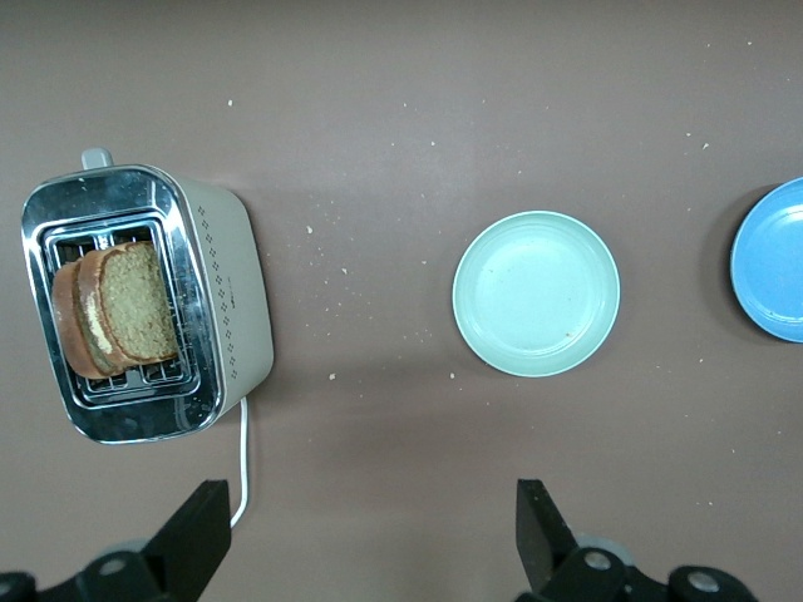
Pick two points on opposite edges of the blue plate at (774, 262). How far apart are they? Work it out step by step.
True span ≈ 16.0 cm
Opposite edges: (766, 195), (766, 331)
Apparent span = 331 - 195 = 136 px
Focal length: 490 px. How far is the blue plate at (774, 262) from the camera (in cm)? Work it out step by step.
Depth = focal length * true span / apparent span = 490 * 16.0 / 136 = 57.6 cm
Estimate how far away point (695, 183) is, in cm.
57.5
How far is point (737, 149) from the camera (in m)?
0.569
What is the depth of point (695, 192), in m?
0.576
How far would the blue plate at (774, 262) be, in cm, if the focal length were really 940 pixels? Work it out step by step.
Depth = focal length * true span / apparent span = 940 * 16.0 / 136 = 110.6 cm
